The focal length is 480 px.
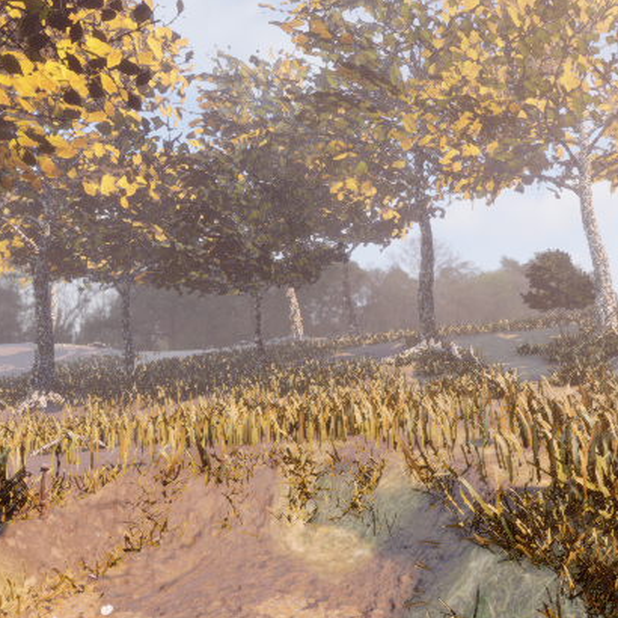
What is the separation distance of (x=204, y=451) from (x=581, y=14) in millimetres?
31373

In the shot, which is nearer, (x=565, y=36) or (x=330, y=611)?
(x=330, y=611)

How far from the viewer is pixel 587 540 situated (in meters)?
6.52

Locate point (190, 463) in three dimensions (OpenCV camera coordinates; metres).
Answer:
(-2.71, 3.54, 12.12)

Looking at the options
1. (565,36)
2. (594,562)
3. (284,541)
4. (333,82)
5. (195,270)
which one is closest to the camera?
(594,562)

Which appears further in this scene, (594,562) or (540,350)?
(540,350)

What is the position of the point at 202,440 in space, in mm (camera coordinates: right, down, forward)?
(-3039, 3768, 15074)

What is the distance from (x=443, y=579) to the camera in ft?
26.0

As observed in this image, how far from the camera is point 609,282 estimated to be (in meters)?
31.7

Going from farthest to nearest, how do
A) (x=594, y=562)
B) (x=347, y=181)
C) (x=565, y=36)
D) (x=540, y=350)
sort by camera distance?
(x=347, y=181) → (x=540, y=350) → (x=565, y=36) → (x=594, y=562)

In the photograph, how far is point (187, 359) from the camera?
51.1 meters

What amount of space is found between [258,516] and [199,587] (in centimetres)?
237

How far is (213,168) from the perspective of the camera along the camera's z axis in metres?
39.5

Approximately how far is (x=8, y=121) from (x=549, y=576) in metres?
24.1

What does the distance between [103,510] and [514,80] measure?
3641 cm

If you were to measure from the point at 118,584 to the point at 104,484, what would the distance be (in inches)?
87.6

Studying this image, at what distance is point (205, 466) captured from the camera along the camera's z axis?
12436 millimetres

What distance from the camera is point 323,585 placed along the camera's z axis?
873 centimetres

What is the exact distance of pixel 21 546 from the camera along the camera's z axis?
377 inches

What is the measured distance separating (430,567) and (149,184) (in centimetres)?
3967

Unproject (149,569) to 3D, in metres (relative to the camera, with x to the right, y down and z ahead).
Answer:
(-2.97, 4.88, 10.15)

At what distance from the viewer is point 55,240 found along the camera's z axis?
4337 cm

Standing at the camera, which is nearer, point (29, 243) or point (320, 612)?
point (320, 612)
